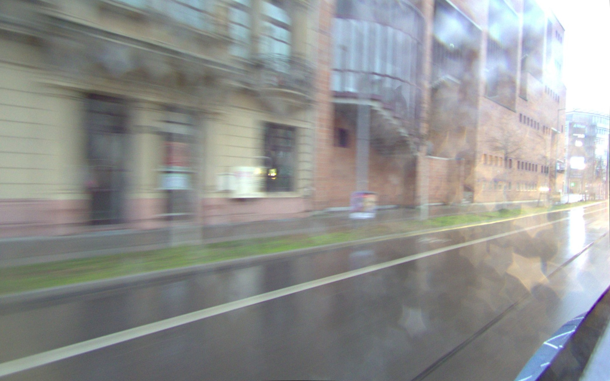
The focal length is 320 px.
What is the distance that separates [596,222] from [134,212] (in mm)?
19056

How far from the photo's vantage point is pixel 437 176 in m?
21.9

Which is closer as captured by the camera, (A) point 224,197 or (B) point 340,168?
(A) point 224,197

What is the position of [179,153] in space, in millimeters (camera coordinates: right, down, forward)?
(-3827, -1003, 9934)

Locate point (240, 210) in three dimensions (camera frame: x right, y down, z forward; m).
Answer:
(-2.02, 0.75, 10.66)

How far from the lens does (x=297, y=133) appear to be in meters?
12.6

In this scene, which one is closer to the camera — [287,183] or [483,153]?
[287,183]

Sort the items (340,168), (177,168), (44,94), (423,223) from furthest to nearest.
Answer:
(340,168)
(423,223)
(177,168)
(44,94)

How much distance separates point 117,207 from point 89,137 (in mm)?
1927

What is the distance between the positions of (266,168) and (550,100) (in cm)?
3944

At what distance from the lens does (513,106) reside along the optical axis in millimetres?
29364

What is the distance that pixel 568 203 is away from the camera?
2975 centimetres

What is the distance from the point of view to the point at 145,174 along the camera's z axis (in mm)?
8640

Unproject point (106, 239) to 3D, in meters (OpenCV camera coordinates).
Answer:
(-4.64, 1.21, 7.54)

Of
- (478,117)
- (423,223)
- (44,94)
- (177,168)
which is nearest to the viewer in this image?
(44,94)

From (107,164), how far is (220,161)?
315cm

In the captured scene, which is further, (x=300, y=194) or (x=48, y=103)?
(x=300, y=194)

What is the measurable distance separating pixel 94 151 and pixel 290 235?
5689 millimetres

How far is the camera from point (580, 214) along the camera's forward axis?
1947cm

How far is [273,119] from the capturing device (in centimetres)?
1154

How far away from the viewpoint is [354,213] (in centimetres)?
1045

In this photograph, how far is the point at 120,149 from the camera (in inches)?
348

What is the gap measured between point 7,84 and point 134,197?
140 inches
